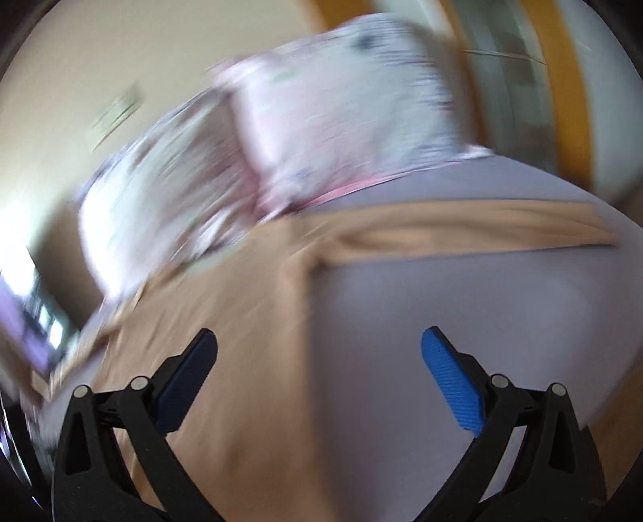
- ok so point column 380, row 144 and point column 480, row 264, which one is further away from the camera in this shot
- Point column 380, row 144
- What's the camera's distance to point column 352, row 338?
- Approx. 8.3 in
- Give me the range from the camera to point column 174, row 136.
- Approx. 14.8 in
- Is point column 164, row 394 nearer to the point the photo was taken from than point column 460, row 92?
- Yes
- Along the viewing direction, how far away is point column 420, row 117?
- Approx. 14.1 in
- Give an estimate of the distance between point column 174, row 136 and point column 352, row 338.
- Approx. 18.8 in
